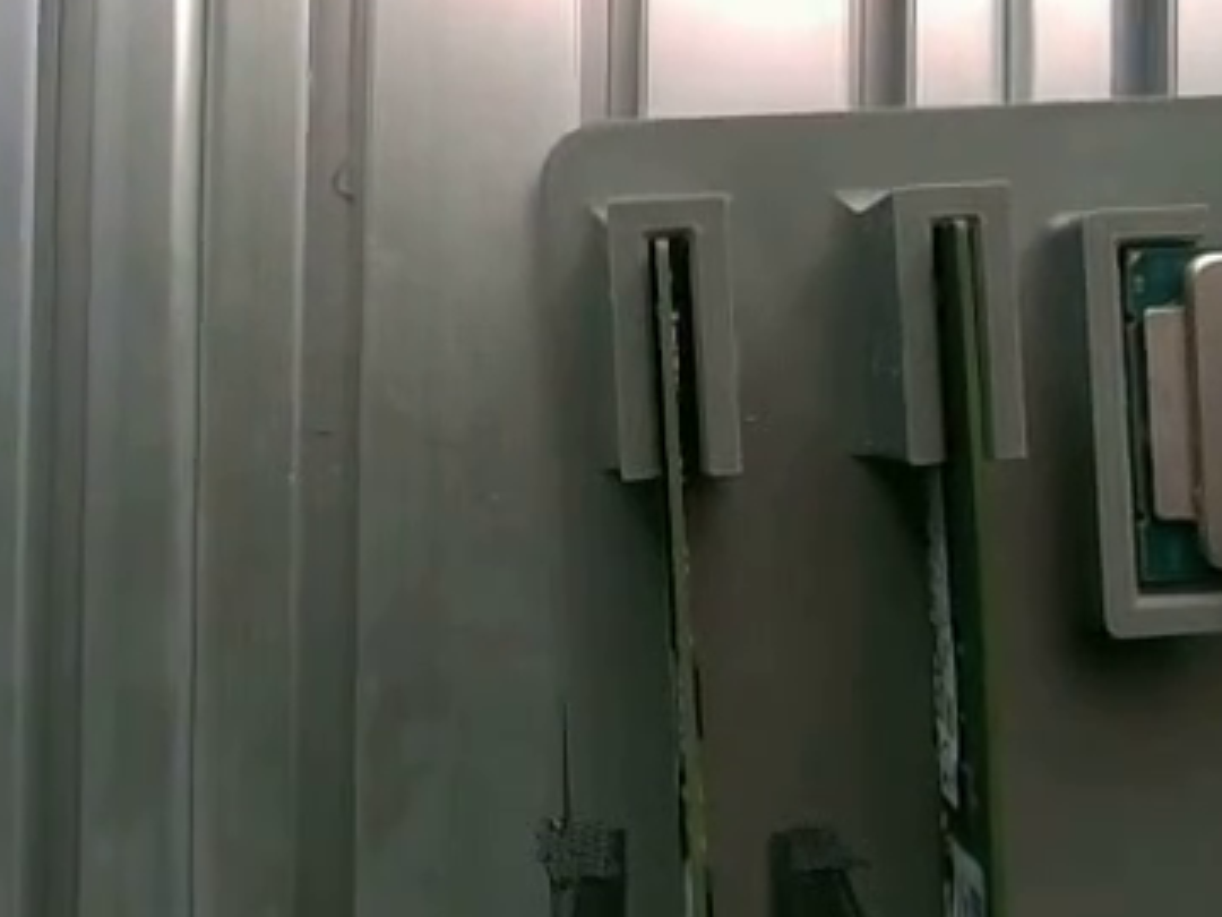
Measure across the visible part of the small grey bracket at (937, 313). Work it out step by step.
True size ~ 3.4 cm
Opposite edges: (932, 189), (943, 457)
Apparent size = sqrt((943 - 932)**2 + (457 - 189)**2) = 268 px
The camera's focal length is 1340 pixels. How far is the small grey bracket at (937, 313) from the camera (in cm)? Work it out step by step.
Distance from the camera = focal length * true size / apparent size = 1340 * 3.4 / 268 = 17.0 cm
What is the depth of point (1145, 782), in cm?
19.0
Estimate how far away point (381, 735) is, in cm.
19.2
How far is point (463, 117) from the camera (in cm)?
19.5
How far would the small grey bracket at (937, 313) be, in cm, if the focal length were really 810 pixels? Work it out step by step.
Distance from the camera = focal length * true size / apparent size = 810 * 3.4 / 268 = 10.3 cm
